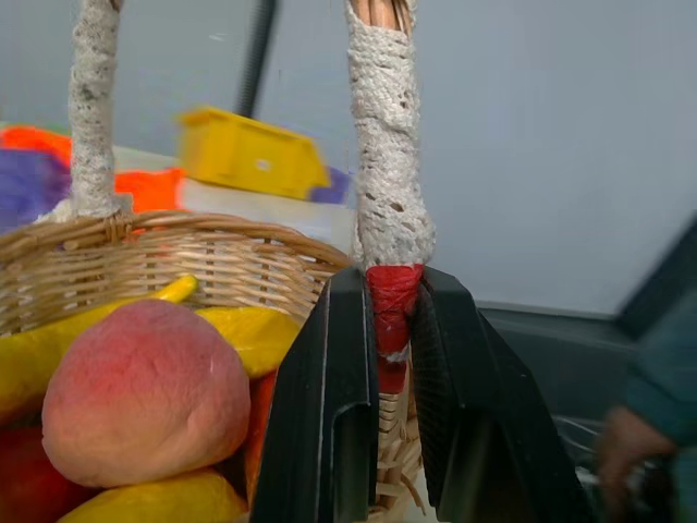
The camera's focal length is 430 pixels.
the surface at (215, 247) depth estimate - 259 millimeters
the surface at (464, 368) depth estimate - 65 millimeters
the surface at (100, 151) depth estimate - 214 millimeters
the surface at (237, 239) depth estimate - 260 millimeters
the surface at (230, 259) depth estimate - 261 millimeters
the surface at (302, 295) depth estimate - 262 millimeters
